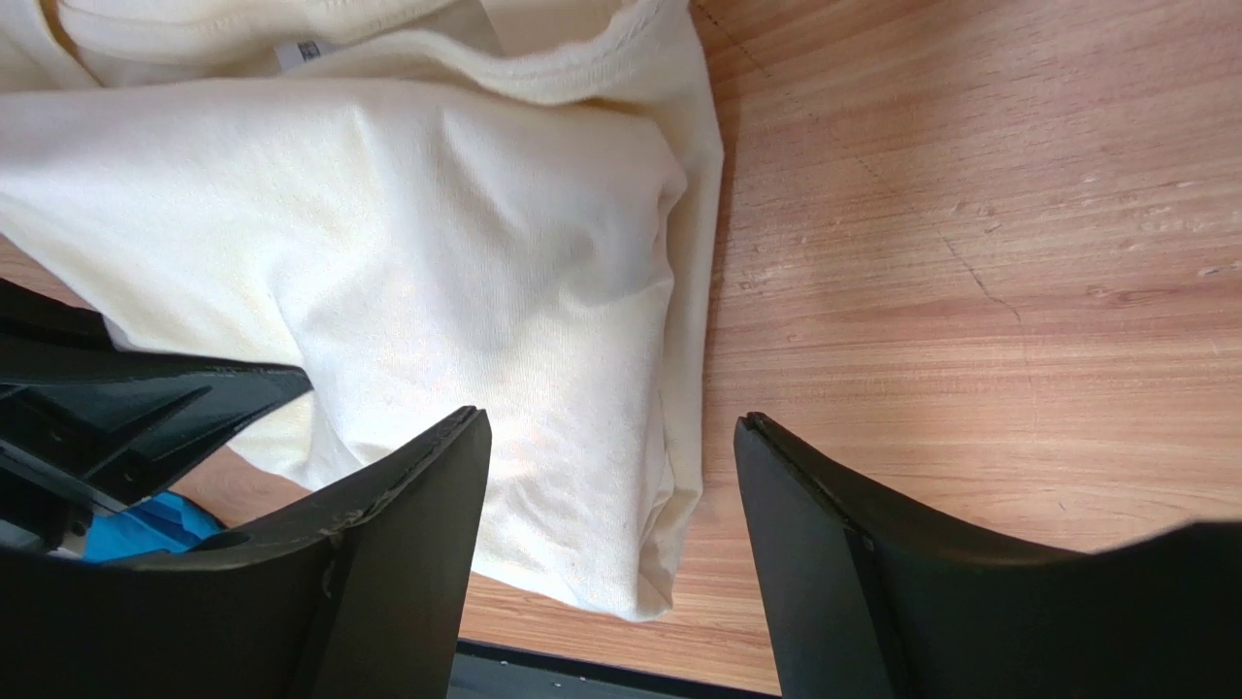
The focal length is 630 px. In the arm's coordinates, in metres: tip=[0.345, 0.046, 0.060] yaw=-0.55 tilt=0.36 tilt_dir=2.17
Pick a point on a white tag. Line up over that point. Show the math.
White tag: pixel (300, 53)
Where the gripper would land: (632, 373)
Offset right in the image ≈ -0.100 m
Offset up in the image ≈ 0.063 m
Image right, in the arm's axes = (cos(yaw), sin(yaw)) = (cos(-0.55), sin(-0.55)) = (0.853, -0.523)
Image up, in the arm's axes = (-sin(yaw), cos(yaw)) = (0.523, 0.853)
Move = offset right · image right + offset up · image up = -0.100 · (0.853, -0.523) + 0.063 · (0.523, 0.853) = (-0.052, 0.106) m
Goal = tip + move = (0.345, 0.046) + (-0.052, 0.106) = (0.293, 0.152) m
Length of the move = √((-0.052)² + 0.106²) = 0.118 m
Lined up before the move (within 0.02 m)? 0.118 ≥ 0.02, so no
